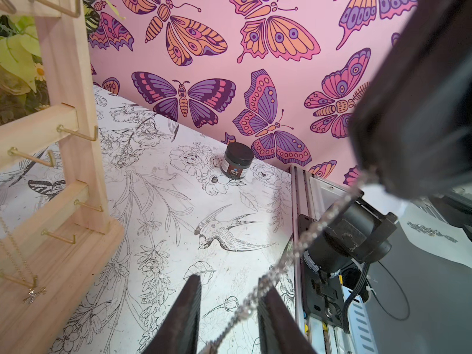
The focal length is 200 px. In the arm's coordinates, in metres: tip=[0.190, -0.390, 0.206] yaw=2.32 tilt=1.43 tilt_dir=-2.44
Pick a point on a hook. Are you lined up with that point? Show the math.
Hook: pixel (12, 151)
Where the gripper would land, going straight down: below the image
Error right in the image ≈ -0.156 m
Error up in the image ≈ 0.074 m
Image right, in the arm's axes = (cos(yaw), sin(yaw)) = (cos(2.32), sin(2.32)) = (-0.681, 0.732)
Image up, in the arm's axes = (-sin(yaw), cos(yaw)) = (-0.732, -0.681)
Move = error right × image right + error up × image up = -0.156 × (-0.681, 0.732) + 0.074 × (-0.732, -0.681) = (0.052, -0.165) m
Target = tip + move = (0.190, -0.390) + (0.052, -0.165) = (0.242, -0.555) m
Distance to move = √(0.052² + (-0.165)²) = 0.173 m
Lined up (within 0.02 m)? 0.173 ≥ 0.02, so no
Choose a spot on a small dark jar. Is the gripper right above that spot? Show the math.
Small dark jar: pixel (238, 155)
Where the gripper would land, going straight down: below the image
Error right in the image ≈ 0.059 m
Error up in the image ≈ 0.355 m
Image right, in the arm's axes = (cos(yaw), sin(yaw)) = (cos(2.32), sin(2.32)) = (-0.681, 0.732)
Image up, in the arm's axes = (-sin(yaw), cos(yaw)) = (-0.732, -0.681)
Move = error right × image right + error up × image up = 0.059 × (-0.681, 0.732) + 0.355 × (-0.732, -0.681) = (-0.300, -0.199) m
Target = tip + move = (0.190, -0.390) + (-0.300, -0.199) = (-0.110, -0.589) m
Distance to move = √((-0.300)² + (-0.199)²) = 0.360 m
Lined up (within 0.02 m)? 0.360 ≥ 0.02, so no
